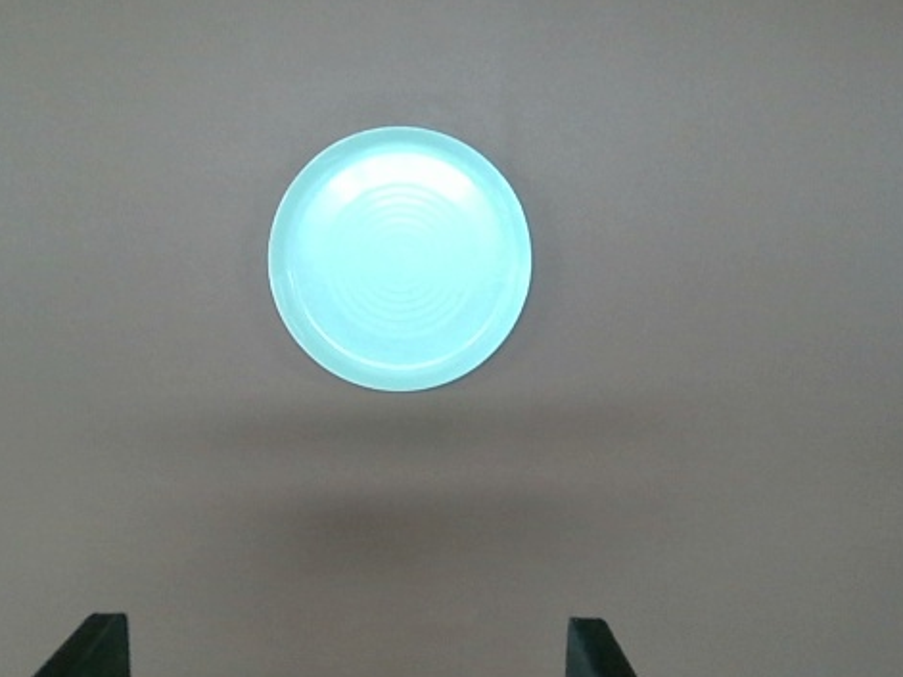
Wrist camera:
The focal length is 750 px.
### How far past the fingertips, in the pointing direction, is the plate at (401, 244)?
38.0 cm

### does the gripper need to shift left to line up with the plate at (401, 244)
no

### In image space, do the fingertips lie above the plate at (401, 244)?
no

